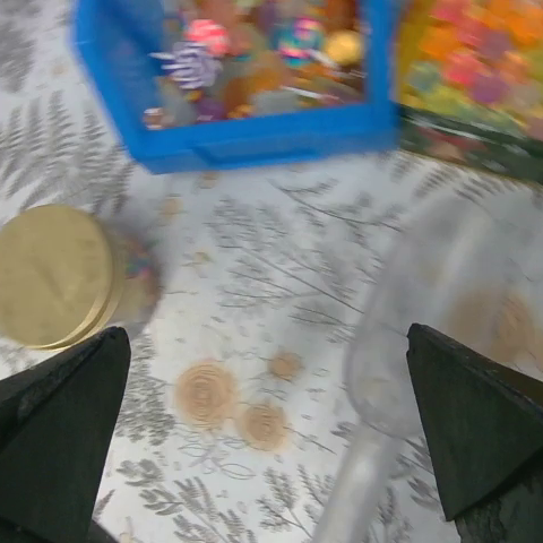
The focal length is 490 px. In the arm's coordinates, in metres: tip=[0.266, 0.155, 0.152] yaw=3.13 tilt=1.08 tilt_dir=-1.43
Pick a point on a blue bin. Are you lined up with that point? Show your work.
Blue bin: pixel (119, 36)
Where the gripper would land if lowered vertically: (337, 353)
Gap right in the image ≈ -0.098 m
Gap up in the image ≈ 0.164 m
Image right, in the arm's axes = (cos(yaw), sin(yaw)) = (cos(3.13), sin(3.13)) = (-1.000, 0.012)
Image up, in the arm's axes = (-sin(yaw), cos(yaw)) = (-0.012, -1.000)
Move = gap right × image right + gap up × image up = -0.098 × (-1.000, 0.012) + 0.164 × (-0.012, -1.000) = (0.096, -0.165) m
Target = tip + move = (0.266, 0.155) + (0.096, -0.165) = (0.362, -0.010) m
Length of the move = √(0.096² + (-0.165)²) = 0.191 m
Lined up (within 0.02 m)? 0.191 ≥ 0.02, so no
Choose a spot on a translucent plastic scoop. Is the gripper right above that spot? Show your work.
Translucent plastic scoop: pixel (459, 248)
Where the gripper would land if lowered vertically: (337, 353)
Gap right in the image ≈ 0.072 m
Gap up in the image ≈ 0.059 m
Image right, in the arm's axes = (cos(yaw), sin(yaw)) = (cos(3.13), sin(3.13)) = (-1.000, 0.012)
Image up, in the arm's axes = (-sin(yaw), cos(yaw)) = (-0.012, -1.000)
Move = gap right × image right + gap up × image up = 0.072 × (-1.000, 0.012) + 0.059 × (-0.012, -1.000) = (-0.073, -0.058) m
Target = tip + move = (0.266, 0.155) + (-0.073, -0.058) = (0.193, 0.097) m
Length of the move = √((-0.073)² + (-0.058)²) = 0.093 m
Lined up (within 0.02 m)? 0.093 ≥ 0.02, so no
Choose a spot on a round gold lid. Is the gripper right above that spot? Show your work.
Round gold lid: pixel (50, 260)
Where the gripper would land if lowered vertically: (337, 353)
Gap right in the image ≈ -0.150 m
Gap up in the image ≈ 0.050 m
Image right, in the arm's axes = (cos(yaw), sin(yaw)) = (cos(3.13), sin(3.13)) = (-1.000, 0.012)
Image up, in the arm's axes = (-sin(yaw), cos(yaw)) = (-0.012, -1.000)
Move = gap right × image right + gap up × image up = -0.150 × (-1.000, 0.012) + 0.050 × (-0.012, -1.000) = (0.149, -0.052) m
Target = tip + move = (0.266, 0.155) + (0.149, -0.052) = (0.415, 0.103) m
Length of the move = √(0.149² + (-0.052)²) = 0.158 m
Lined up (within 0.02 m)? 0.158 ≥ 0.02, so no
